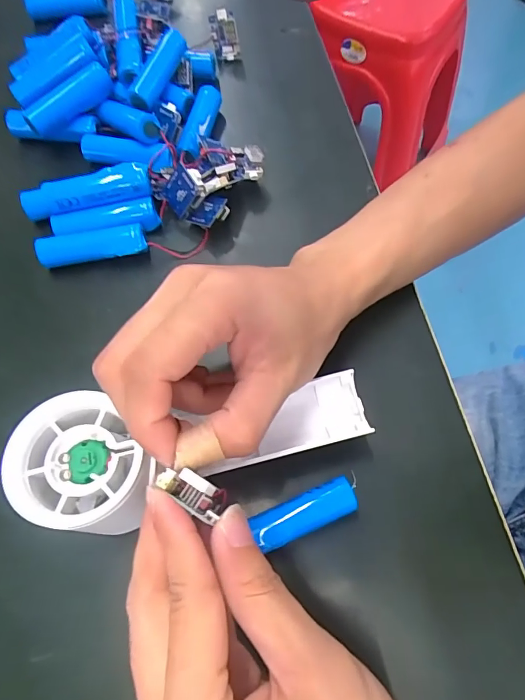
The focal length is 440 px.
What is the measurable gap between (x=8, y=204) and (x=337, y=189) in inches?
9.37

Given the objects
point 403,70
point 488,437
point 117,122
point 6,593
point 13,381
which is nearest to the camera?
point 6,593

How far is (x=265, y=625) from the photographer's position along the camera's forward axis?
0.14 meters

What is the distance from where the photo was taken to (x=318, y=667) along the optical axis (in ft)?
0.42

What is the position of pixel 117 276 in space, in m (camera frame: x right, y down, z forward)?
(-0.093, -0.046, 0.293)

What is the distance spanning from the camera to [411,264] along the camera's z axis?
0.25 m

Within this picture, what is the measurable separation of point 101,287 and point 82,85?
0.483 feet

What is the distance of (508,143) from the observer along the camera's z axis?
27.4 cm

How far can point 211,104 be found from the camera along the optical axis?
0.34 meters

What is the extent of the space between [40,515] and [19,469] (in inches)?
0.87

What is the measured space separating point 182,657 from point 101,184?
0.886ft

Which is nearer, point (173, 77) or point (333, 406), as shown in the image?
point (333, 406)

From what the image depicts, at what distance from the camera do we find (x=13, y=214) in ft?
1.08

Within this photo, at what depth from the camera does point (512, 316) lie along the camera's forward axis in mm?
995

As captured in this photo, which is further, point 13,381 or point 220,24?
point 220,24

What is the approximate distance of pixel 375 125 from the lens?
141.6 cm

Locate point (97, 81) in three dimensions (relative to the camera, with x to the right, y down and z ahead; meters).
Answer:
(-0.115, -0.188, 0.330)

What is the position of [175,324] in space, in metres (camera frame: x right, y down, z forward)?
(-0.031, -0.009, 0.164)

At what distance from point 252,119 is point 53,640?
1.199ft

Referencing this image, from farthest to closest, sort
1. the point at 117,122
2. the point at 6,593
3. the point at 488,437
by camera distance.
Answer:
the point at 488,437, the point at 117,122, the point at 6,593

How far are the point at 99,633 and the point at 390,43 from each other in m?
1.04

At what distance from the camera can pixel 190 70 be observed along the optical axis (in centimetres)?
35.7

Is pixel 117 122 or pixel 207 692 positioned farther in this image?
pixel 117 122
